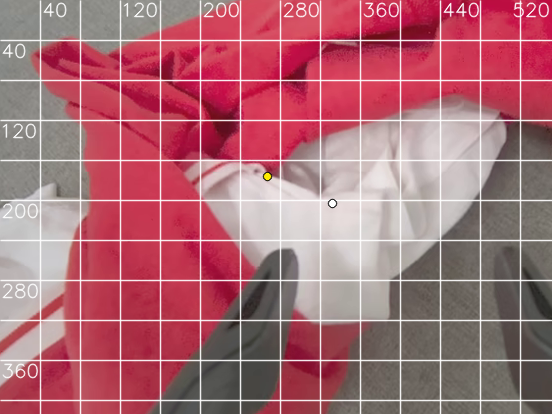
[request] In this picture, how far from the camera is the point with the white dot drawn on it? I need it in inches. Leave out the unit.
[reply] 5.2
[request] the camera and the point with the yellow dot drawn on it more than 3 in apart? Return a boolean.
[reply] true
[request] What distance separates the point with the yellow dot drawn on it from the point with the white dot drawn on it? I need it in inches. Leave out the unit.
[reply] 0.9
